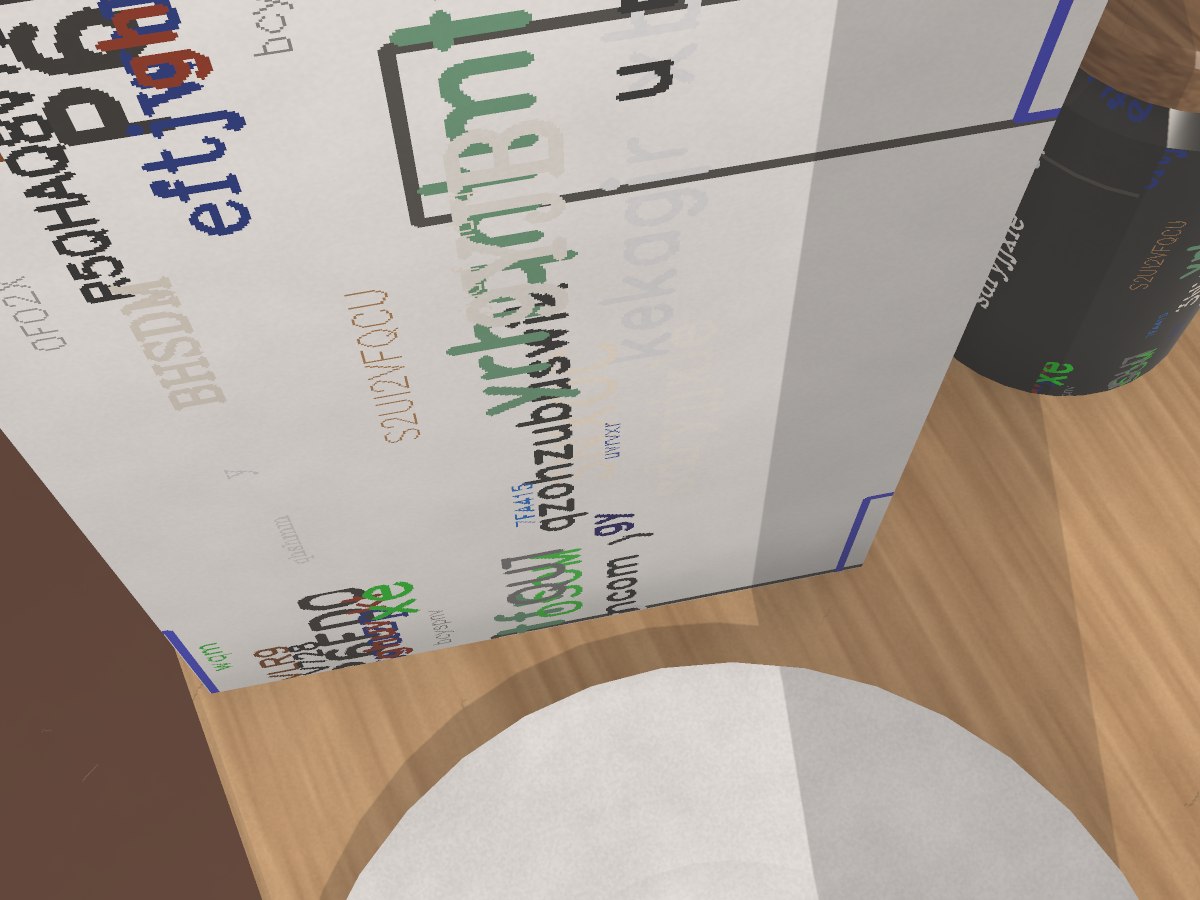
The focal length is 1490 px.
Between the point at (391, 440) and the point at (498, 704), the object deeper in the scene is the point at (498, 704).
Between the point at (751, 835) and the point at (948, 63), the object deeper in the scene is the point at (751, 835).
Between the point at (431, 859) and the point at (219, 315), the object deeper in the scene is the point at (431, 859).
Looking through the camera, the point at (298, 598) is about 0.294 m away.
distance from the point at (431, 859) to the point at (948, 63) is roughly 0.191 m
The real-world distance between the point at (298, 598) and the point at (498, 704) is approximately 0.060 m.
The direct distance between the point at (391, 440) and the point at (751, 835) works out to 0.127 m.
